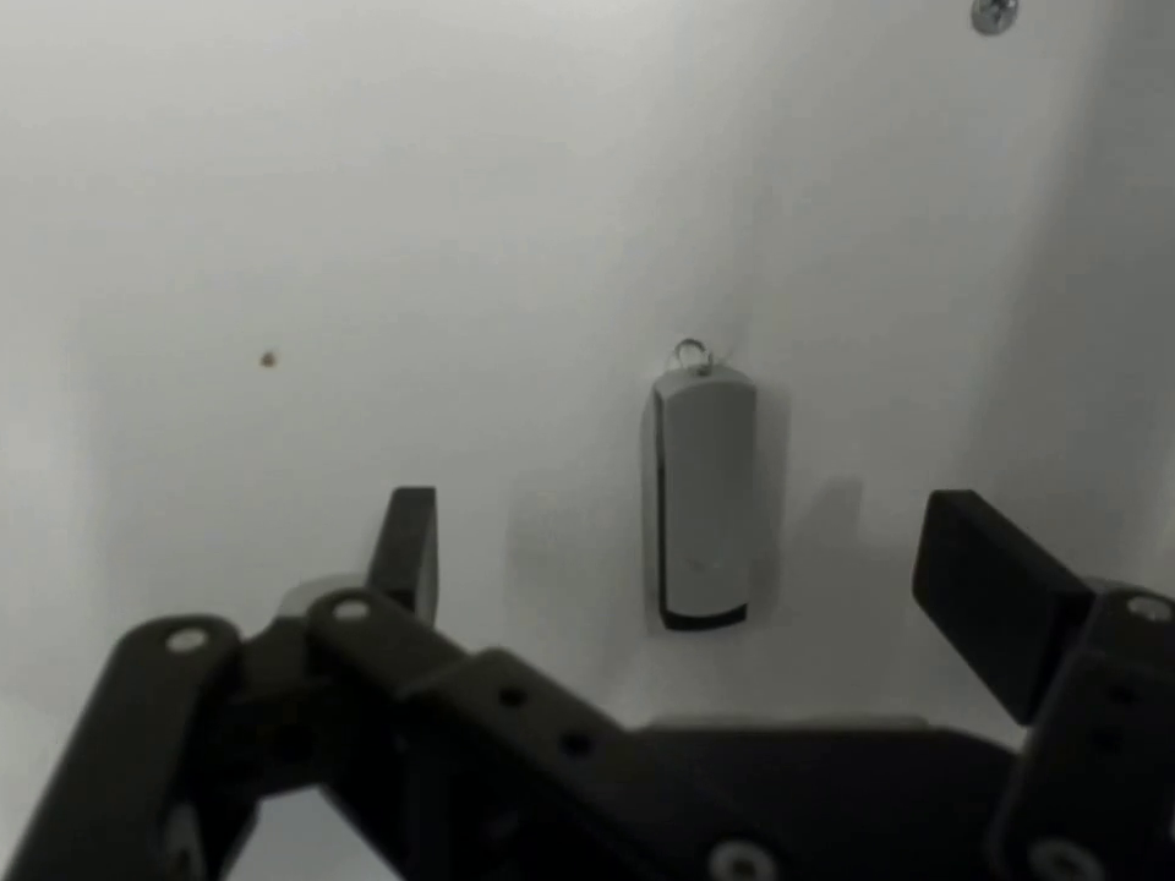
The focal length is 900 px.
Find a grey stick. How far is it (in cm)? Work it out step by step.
Location: (708, 496)
Endpoints: (698, 340), (703, 630)
Size in the image = sqrt((703 - 698)**2 + (630 - 340)**2) = 290 px
Real size ~ 5.8 cm
Depth = focal length * real size / size in the image = 900 * 5.8 / 290 = 18.0 cm
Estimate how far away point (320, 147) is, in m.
0.15
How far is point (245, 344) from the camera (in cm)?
15.9
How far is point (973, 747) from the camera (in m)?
0.09
